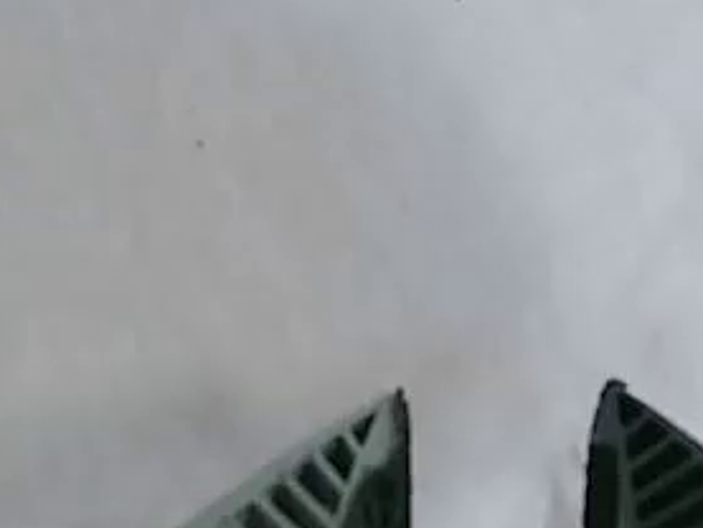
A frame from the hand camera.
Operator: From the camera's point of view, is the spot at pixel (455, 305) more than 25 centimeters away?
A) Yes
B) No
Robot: B) No
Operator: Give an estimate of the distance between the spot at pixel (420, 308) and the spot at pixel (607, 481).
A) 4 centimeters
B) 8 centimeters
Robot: A) 4 centimeters
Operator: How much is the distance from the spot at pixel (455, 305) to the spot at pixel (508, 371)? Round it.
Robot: 1 centimeter
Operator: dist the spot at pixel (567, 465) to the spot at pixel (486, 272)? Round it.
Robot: 3 centimeters
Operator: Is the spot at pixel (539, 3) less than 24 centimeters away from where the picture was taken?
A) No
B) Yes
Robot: B) Yes
